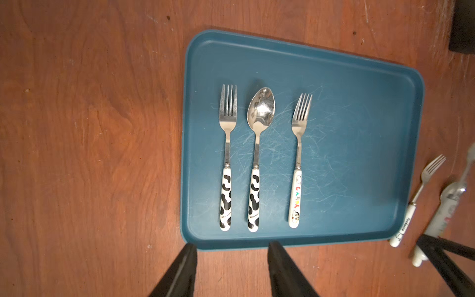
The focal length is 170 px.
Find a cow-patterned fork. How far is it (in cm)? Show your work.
Location: (228, 105)
Opposite edges: (221, 229), (229, 86)
Size in pixels = √((229 - 221)² + (229 - 86)²) = 143 px
Actual size ≈ 17.9 cm
Distance = focal length · actual size / size in pixels = 170 · 17.9 / 143 = 21.3 cm
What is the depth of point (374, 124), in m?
0.27
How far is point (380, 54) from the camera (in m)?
0.26
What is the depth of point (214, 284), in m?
0.25
